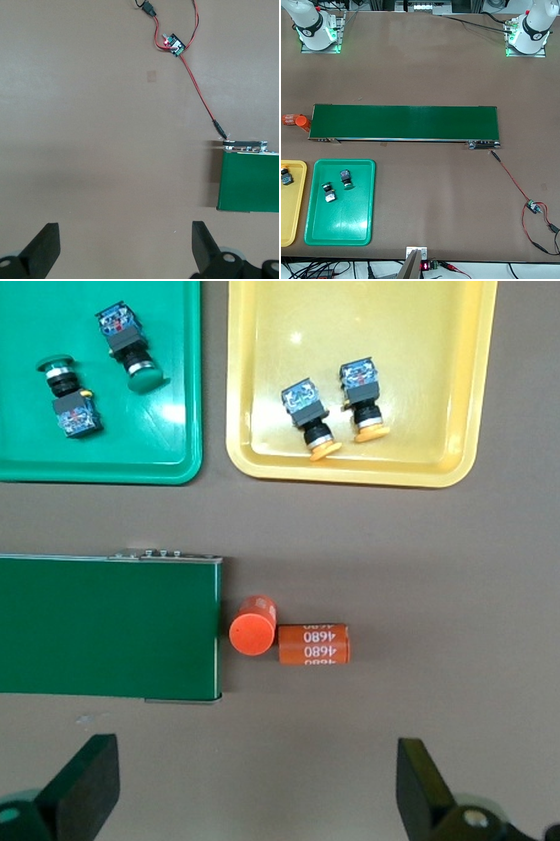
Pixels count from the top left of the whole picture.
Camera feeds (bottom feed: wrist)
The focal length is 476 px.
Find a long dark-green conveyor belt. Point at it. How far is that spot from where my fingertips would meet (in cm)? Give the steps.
Where the fingertips would meet: at (262, 750), depth ≈ 16.4 cm
Long dark-green conveyor belt: at (59, 625), depth ≈ 49.3 cm
Forward = object depth - fingertip depth = 49.3 - 16.4 = 32.9 cm
Right of the fingertips ≈ -23.4 cm
Down from the fingertips ≈ -0.9 cm
Straight-line distance = √(forward² + right² + down²) = √(32.9² + (-23.4)² + (-0.9)²) = 40.4 cm
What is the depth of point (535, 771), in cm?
60.9
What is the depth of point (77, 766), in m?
0.128
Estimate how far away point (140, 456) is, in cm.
52.7
